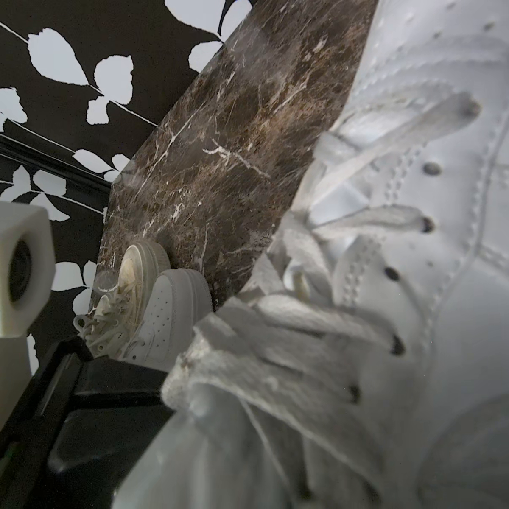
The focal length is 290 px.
- Would cropping away the left half of this picture keep the shoe at (107, 329) in view?
= no
- In a per-half count of items, which half's total, right or left, does the shoe at (107, 329) not add to?
= right
